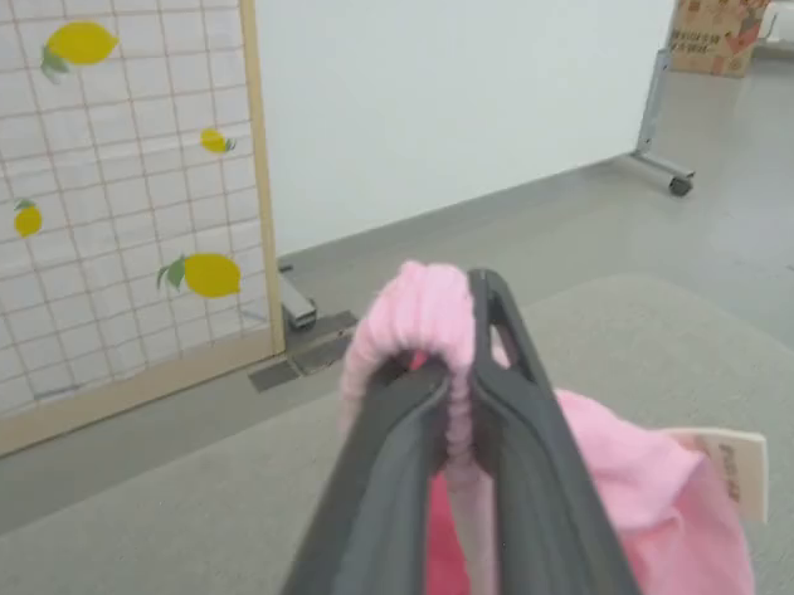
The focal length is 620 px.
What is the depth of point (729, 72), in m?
2.791
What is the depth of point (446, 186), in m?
1.424
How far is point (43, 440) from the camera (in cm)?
90.3
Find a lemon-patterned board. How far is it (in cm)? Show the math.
Position in the image: (204, 271)
Edges: (157, 275), (239, 275)
Apparent span = 239 - 157 = 82 px
Physical span ≈ 11.7 cm
Depth = focal length · physical span / apparent span = 620 · 11.7 / 82 = 88.5 cm
